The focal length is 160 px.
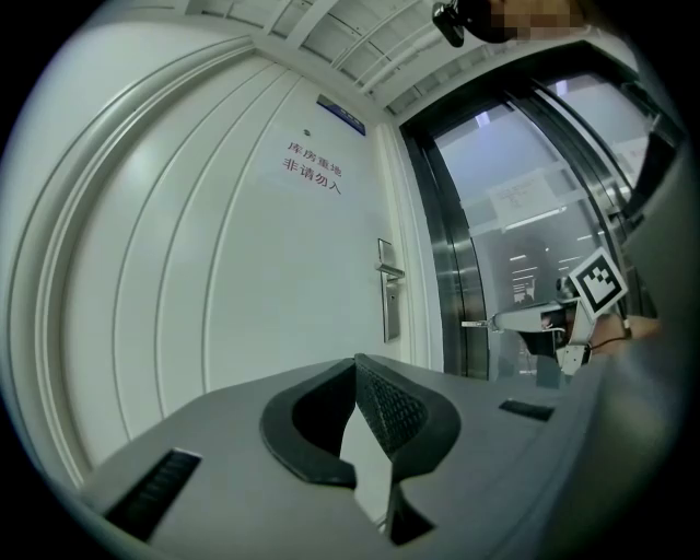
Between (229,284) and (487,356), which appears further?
(487,356)

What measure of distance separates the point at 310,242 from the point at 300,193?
13.6cm

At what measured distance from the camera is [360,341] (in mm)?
415

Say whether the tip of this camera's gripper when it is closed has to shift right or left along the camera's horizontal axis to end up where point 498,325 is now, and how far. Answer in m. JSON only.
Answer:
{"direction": "right", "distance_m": 0.217}

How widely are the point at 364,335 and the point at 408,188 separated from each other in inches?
26.86

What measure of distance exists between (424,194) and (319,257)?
0.852 meters

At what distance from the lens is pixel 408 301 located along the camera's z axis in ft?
1.785

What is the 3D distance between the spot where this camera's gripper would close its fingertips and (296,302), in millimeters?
250

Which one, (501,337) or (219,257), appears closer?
(219,257)

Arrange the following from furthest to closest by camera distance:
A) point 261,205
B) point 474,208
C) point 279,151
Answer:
point 474,208, point 279,151, point 261,205

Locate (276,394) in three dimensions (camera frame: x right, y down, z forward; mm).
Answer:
(-35, 53, 61)

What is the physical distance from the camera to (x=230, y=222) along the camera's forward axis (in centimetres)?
26.4

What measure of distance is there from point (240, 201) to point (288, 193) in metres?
0.118

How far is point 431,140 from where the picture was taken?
3.239 feet

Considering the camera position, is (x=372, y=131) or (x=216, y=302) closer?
(x=216, y=302)

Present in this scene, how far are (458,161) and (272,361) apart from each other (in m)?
1.359

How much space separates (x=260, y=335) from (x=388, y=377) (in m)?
0.271

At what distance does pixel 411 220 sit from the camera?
64.7cm

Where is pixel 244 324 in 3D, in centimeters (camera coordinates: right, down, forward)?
(-19.0, 8.2, 25.3)

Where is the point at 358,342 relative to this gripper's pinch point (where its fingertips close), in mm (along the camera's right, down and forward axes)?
(6, 115, 298)

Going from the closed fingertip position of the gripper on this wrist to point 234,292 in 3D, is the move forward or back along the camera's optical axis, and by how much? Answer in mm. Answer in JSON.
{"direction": "forward", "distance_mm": 143}

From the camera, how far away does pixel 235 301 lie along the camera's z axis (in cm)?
25.1

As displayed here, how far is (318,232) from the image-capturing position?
39.7 cm

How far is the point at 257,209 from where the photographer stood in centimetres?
30.5

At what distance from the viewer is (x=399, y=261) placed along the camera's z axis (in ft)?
1.915

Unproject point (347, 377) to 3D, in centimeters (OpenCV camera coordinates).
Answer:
(-0.3, 6.1, 9.1)

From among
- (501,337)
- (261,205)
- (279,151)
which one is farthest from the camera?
(501,337)
